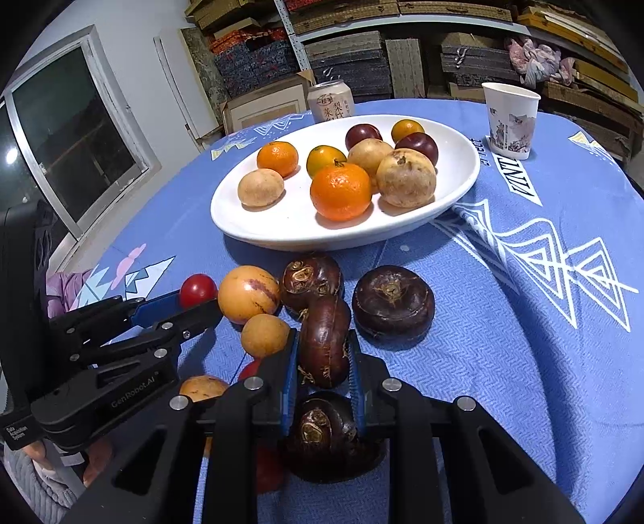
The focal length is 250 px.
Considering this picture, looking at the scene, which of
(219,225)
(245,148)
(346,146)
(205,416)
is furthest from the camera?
(245,148)

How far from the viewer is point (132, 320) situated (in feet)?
0.448

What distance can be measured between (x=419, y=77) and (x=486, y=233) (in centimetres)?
123.1

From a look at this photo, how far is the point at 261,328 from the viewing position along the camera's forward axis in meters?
0.121

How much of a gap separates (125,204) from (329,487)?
4.748 feet

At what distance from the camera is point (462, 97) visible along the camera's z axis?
2.624ft

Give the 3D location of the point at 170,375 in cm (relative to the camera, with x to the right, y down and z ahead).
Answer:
(-7.2, 4.7, 9.3)

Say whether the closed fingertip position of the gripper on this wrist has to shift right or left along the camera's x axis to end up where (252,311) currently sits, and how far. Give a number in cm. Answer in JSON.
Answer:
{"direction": "left", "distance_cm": 4.2}

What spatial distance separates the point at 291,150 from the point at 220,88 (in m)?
1.601

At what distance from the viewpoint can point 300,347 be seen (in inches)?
4.12

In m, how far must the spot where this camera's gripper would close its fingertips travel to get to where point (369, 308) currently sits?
0.032

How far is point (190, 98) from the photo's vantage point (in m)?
1.059

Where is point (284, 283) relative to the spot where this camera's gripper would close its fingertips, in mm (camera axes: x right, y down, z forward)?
(-24, -32, 14)

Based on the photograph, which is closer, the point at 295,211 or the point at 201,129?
the point at 295,211

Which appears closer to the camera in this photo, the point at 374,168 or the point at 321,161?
the point at 374,168

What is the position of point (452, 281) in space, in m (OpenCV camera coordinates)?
(0.078, 0.004, 0.136)

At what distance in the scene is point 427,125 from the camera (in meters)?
0.229

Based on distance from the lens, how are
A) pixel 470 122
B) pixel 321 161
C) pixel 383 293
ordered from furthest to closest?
pixel 470 122
pixel 321 161
pixel 383 293

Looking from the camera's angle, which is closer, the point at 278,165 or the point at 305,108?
the point at 278,165

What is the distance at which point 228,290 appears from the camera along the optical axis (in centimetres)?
14.3

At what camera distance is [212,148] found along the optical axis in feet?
1.751

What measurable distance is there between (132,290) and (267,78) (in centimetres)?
148.2

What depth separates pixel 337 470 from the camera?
7.6 cm

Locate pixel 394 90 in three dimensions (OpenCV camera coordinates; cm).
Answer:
(35.7, -92.7, 95.4)

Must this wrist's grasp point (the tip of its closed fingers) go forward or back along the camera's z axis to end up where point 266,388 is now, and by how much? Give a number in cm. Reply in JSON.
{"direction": "back", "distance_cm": 5.5}

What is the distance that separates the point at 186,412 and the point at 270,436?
0.026 m

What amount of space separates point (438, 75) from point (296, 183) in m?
1.267
